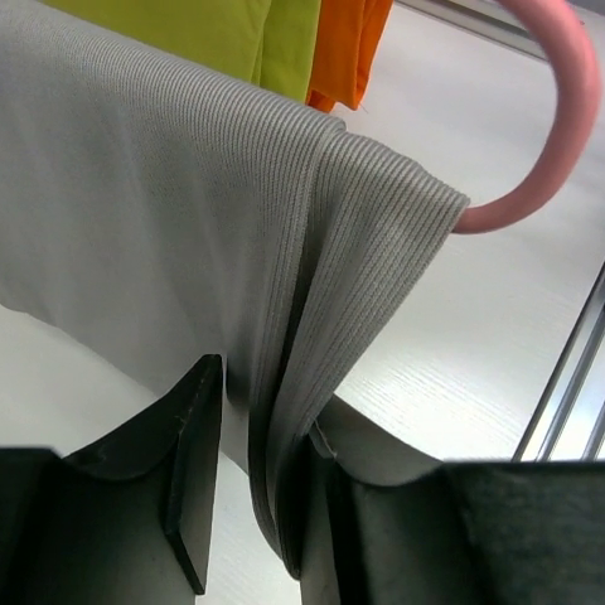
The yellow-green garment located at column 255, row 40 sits 22 centimeters from the gripper's fingertips.
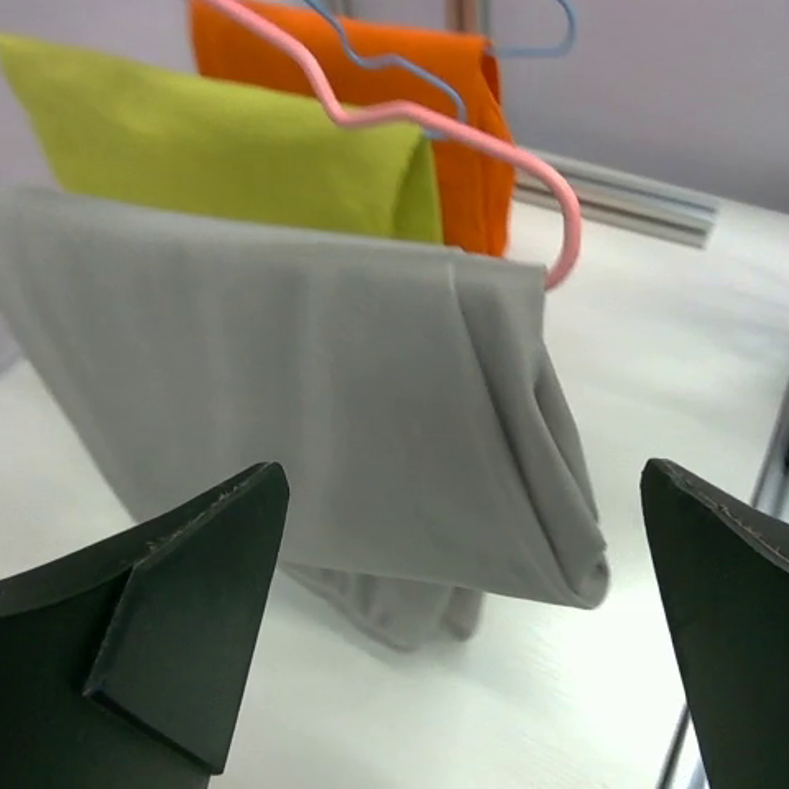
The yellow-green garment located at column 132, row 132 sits 41 centimeters from the gripper's fingertips.
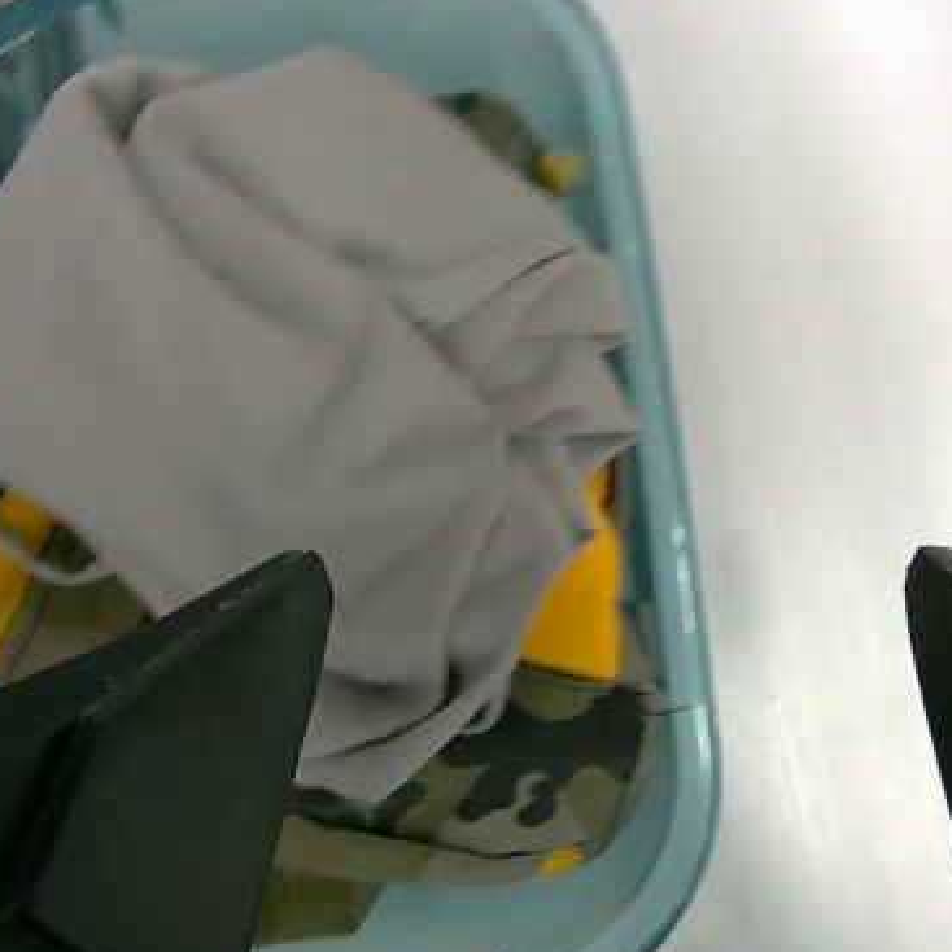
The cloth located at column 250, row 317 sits 16 centimeters from the gripper's fingertips.
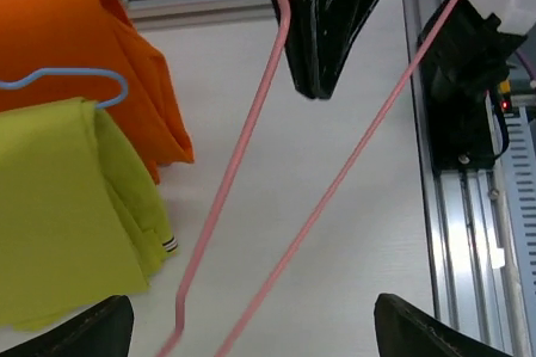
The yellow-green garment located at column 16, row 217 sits 28 centimeters from the gripper's fingertips.
